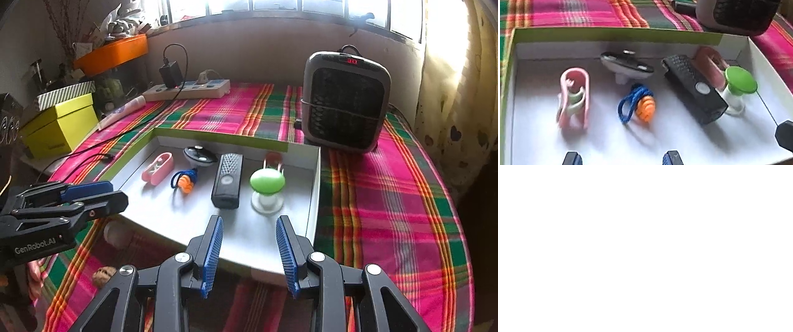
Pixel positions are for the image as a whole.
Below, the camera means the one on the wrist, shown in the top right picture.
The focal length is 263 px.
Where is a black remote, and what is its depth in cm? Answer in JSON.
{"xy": [691, 89], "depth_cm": 20.6}
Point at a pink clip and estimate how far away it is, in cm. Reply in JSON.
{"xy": [572, 103], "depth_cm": 18.6}
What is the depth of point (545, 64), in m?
0.224
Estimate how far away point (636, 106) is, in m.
0.197
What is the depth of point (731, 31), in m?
0.318
